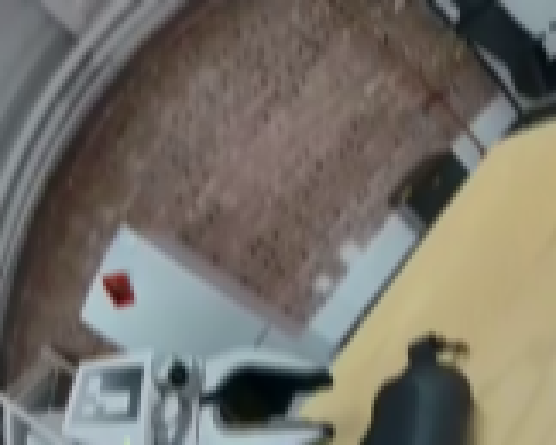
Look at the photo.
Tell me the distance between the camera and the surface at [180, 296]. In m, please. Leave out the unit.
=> 1.27
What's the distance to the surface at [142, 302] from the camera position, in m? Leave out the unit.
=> 1.27
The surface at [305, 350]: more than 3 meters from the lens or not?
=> No
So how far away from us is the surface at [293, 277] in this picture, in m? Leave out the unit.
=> 1.85
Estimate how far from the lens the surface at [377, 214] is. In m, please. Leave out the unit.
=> 1.84
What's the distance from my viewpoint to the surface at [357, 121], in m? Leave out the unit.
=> 1.86
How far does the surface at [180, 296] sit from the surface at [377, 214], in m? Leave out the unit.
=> 1.32
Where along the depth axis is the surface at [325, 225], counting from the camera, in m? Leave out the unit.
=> 1.85
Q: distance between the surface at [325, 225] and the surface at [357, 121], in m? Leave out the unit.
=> 0.74
